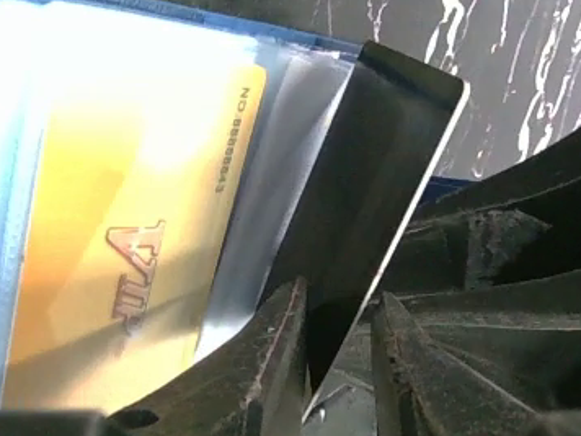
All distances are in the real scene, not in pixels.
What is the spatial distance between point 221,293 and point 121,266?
0.038m

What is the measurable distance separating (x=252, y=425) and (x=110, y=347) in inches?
3.25

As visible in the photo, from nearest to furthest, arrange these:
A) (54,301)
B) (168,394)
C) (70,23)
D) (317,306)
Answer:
(168,394) < (70,23) < (54,301) < (317,306)

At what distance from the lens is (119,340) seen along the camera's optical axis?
150 mm

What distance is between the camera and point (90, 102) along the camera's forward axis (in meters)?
0.118

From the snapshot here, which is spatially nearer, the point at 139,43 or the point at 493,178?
the point at 139,43

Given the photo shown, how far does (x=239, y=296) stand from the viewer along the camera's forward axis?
17.9 cm

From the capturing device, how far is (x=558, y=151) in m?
0.177

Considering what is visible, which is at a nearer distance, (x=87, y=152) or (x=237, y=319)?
(x=87, y=152)

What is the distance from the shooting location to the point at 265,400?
0.085 m

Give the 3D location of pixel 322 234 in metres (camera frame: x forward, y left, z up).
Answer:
(0.155, -0.008, -0.004)

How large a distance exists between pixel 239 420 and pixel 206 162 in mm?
82

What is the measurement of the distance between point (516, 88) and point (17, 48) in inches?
10.29

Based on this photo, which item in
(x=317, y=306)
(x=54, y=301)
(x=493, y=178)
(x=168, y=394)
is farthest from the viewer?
(x=493, y=178)

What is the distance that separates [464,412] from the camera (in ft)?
0.252

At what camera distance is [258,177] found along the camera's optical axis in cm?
16.5

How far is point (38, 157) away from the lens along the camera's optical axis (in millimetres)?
114

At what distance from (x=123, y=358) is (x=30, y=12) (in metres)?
0.082

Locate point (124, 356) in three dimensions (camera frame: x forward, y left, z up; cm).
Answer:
(15.4, 3.9, -3.3)

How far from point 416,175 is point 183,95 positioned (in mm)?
51

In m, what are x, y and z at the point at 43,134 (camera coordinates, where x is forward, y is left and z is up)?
(0.113, 0.042, 0.014)

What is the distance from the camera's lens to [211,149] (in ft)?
0.484

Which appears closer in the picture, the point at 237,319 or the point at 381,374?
the point at 381,374
